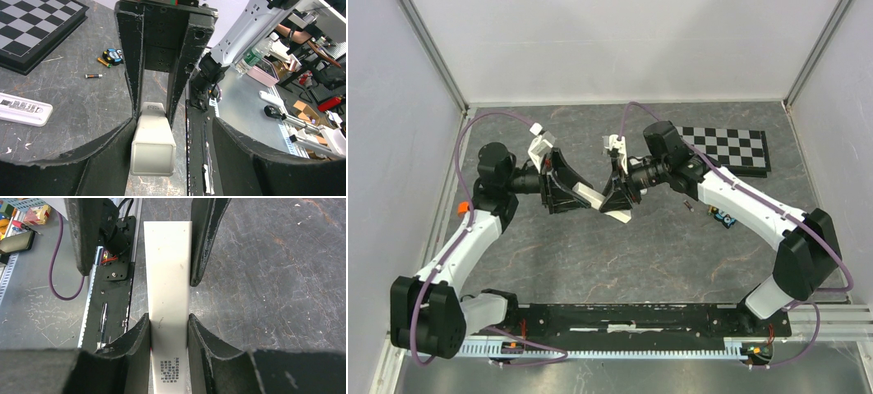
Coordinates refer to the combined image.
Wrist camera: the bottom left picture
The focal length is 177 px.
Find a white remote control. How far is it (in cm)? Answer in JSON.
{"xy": [168, 259], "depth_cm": 11.0}
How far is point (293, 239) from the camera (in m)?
0.36
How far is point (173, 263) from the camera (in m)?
0.11
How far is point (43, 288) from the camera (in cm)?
52.6
